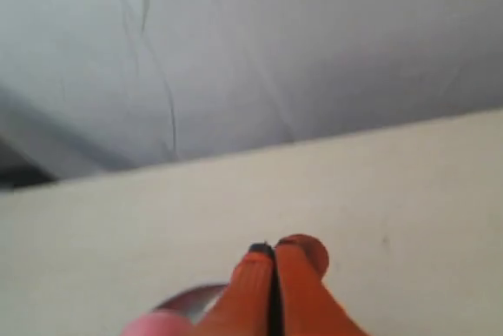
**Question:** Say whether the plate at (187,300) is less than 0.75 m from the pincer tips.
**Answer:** yes

